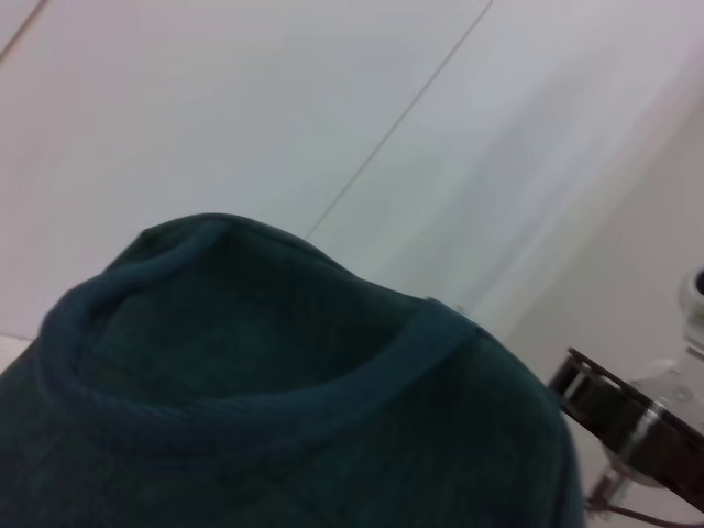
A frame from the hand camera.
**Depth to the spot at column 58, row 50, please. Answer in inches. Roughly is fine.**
15 in.

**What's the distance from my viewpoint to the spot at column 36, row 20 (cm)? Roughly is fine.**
37 cm.

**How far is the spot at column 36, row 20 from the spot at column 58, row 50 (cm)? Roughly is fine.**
2 cm.

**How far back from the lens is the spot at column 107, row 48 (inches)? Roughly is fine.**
16 in.

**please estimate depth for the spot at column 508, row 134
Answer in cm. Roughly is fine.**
89 cm.

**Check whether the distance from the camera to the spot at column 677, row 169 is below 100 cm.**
No.

